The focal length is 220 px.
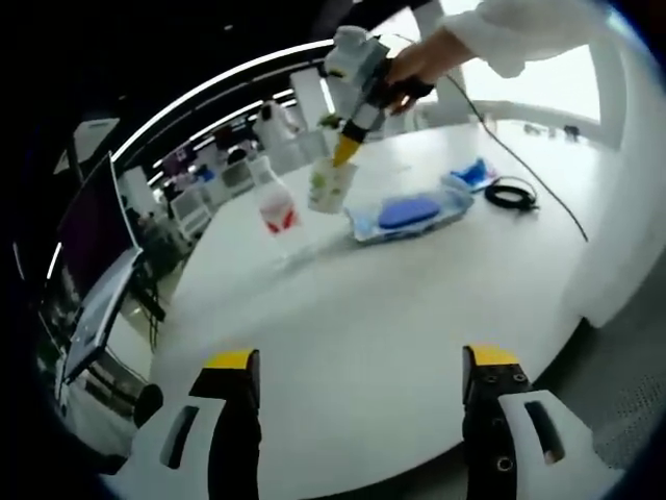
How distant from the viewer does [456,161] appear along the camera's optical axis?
57.1 cm

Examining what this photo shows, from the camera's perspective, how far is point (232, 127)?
2540 mm

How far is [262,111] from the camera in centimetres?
213.4

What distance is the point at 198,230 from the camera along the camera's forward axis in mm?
2334

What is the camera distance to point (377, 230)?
36.1 centimetres

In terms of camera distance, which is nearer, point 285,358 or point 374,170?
point 285,358

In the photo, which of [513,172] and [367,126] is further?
[513,172]

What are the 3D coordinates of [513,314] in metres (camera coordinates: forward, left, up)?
(0.183, -0.166, -0.060)

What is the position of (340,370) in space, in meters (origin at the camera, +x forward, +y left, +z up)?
(0.197, 0.014, -0.111)

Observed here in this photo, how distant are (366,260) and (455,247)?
12.9 cm

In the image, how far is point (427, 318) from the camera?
8.58 inches

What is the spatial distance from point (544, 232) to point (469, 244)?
140 millimetres

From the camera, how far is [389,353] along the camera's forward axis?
0.198 meters

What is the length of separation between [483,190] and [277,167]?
1275 mm

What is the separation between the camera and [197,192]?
231.5cm

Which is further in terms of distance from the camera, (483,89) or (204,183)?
(204,183)

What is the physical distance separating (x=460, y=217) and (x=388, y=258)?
0.497 feet

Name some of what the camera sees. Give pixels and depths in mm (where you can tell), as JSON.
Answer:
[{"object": "blue wipes pack", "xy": [408, 216], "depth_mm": 365}, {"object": "water bottle", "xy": [275, 208]}, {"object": "black cable", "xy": [510, 195]}, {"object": "round white table", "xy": [395, 313], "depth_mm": 235}]
